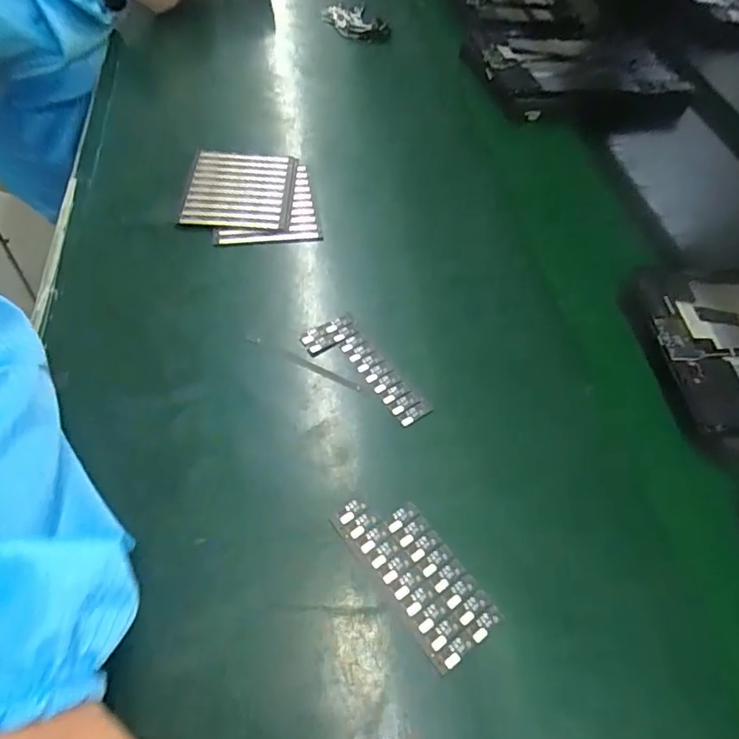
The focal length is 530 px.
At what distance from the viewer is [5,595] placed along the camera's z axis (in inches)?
8.08

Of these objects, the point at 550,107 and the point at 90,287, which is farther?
the point at 550,107

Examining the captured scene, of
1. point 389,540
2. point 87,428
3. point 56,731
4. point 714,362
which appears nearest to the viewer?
point 56,731

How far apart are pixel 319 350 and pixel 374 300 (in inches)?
21.30

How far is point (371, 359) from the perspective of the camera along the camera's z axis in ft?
1.220

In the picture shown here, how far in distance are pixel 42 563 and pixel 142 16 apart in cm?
60.5

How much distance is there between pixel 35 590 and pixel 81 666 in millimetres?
38

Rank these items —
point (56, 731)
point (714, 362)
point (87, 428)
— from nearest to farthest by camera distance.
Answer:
point (56, 731), point (87, 428), point (714, 362)

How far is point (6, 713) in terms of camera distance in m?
0.198

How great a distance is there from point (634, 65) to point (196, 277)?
22.88 inches

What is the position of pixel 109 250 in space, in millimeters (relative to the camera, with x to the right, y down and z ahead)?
(-202, -93, 415)

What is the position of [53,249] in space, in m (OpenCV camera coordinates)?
(-0.240, -0.091, 0.405)

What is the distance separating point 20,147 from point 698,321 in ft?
2.772

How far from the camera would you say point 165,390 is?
0.350 metres

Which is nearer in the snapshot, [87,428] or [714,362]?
[87,428]

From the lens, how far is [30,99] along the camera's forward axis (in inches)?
26.60

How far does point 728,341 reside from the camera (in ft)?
1.288

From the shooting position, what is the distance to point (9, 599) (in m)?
0.205

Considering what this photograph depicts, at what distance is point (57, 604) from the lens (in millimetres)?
211

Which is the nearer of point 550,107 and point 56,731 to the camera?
point 56,731

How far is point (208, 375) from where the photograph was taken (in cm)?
35.8

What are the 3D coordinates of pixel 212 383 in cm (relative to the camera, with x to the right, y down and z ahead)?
(-10.4, 1.0, 35.3)

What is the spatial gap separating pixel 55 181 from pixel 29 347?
23.50 inches
